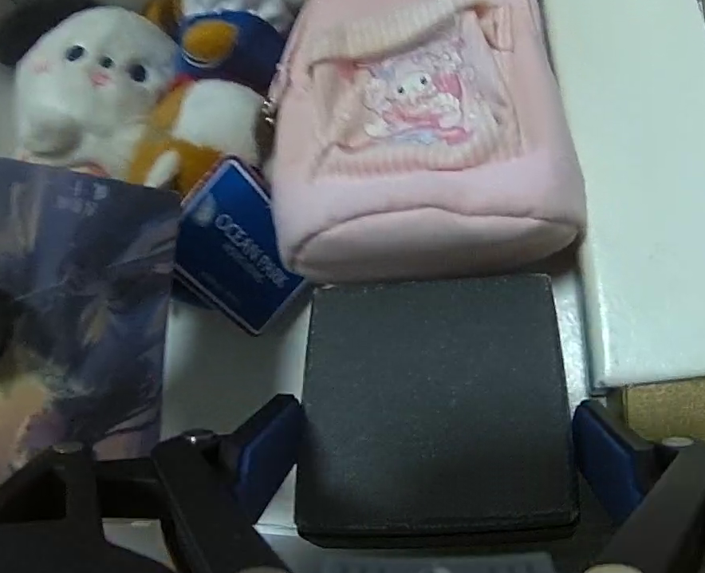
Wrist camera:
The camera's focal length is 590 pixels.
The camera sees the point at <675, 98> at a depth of 18 cm.
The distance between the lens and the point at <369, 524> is 12 cm.
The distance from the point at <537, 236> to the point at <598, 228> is 3 cm.
